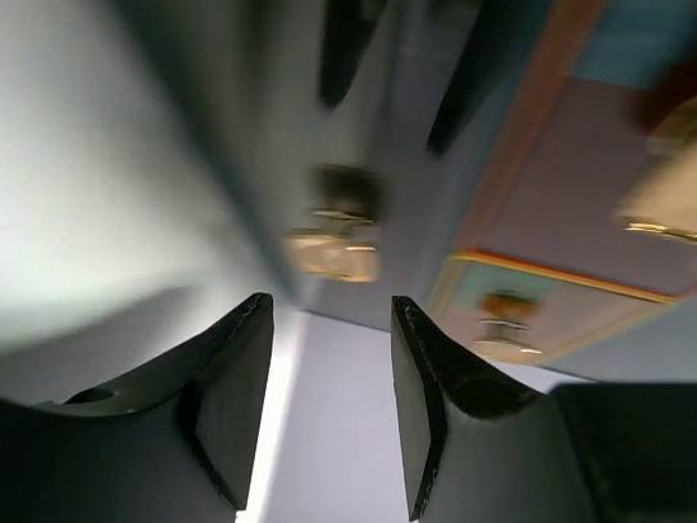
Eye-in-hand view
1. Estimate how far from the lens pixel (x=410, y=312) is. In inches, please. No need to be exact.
Its depth is about 5 inches.
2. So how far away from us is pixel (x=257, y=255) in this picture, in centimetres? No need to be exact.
Looks like 23 centimetres.
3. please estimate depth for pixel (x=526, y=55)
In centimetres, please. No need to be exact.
Approximately 8 centimetres.
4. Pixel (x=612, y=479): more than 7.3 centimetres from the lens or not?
no
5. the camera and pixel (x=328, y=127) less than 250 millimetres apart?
yes
